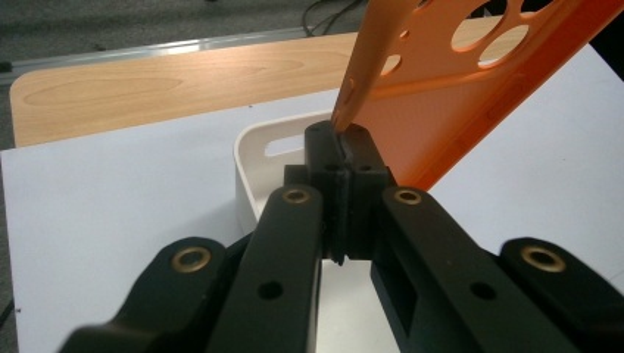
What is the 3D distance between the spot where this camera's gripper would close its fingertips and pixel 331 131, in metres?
0.014

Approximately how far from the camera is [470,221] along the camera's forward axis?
1.067 feet

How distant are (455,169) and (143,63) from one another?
1.162ft

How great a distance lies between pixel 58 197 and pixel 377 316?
26.4 centimetres

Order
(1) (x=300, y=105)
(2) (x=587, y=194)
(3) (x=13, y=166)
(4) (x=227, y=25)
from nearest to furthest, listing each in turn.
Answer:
(3) (x=13, y=166)
(1) (x=300, y=105)
(2) (x=587, y=194)
(4) (x=227, y=25)

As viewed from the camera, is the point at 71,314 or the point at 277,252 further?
the point at 71,314

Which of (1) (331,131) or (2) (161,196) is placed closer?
(1) (331,131)

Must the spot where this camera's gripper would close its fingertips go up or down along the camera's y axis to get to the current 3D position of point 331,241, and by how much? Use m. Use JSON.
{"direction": "down", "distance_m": 0.024}

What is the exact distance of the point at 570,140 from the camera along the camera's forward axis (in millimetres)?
421

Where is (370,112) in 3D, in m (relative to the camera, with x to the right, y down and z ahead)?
(0.022, -0.025, 0.124)

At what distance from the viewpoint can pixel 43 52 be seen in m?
1.033

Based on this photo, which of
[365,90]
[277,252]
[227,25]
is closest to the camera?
[277,252]

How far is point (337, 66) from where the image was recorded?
0.403 meters

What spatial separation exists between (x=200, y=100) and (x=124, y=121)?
75mm

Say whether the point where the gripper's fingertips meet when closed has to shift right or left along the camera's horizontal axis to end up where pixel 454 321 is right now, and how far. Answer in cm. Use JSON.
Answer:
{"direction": "right", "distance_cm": 1.8}

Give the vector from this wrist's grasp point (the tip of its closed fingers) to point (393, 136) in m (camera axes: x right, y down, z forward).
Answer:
(0.033, -0.014, 0.042)

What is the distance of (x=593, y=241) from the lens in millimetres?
355

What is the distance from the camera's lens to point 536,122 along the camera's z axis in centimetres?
42.0

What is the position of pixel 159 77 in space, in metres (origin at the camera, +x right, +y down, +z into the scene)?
(-0.160, -0.105, 0.333)

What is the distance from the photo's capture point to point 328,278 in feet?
0.858

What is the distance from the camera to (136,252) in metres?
0.236

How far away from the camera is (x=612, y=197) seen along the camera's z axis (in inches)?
15.49

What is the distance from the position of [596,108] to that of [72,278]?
657 millimetres

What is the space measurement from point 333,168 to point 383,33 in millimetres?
39

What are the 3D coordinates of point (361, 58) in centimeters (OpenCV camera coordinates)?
(1.5, -3.6, 9.5)

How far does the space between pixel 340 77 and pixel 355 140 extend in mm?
312

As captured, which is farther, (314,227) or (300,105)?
(300,105)
